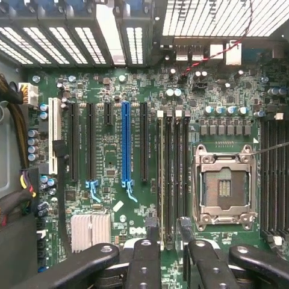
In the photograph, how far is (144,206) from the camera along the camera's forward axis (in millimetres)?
282

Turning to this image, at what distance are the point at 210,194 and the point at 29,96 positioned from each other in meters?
0.233

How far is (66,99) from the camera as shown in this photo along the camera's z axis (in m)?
0.273

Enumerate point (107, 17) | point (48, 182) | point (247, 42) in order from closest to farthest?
point (107, 17) → point (247, 42) → point (48, 182)

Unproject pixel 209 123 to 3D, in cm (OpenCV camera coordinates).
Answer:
(7.8, -2.5, 28.0)

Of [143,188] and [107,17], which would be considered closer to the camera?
[107,17]

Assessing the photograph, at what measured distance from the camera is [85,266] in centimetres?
8.6

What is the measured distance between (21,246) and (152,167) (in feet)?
0.511

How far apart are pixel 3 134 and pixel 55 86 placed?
0.079 metres

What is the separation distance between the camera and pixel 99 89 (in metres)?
0.283

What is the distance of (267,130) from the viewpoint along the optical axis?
0.909 feet

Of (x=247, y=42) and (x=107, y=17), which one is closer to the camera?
(x=107, y=17)

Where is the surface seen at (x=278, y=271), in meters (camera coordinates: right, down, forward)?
(0.048, 0.046, 0.082)

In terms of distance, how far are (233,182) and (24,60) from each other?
0.892 ft

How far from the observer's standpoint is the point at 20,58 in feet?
0.832

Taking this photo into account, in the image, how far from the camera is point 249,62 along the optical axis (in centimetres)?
28.0

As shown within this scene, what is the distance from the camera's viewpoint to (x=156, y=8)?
0.639ft

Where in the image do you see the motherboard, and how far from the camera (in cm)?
(111, 181), 28.3 cm
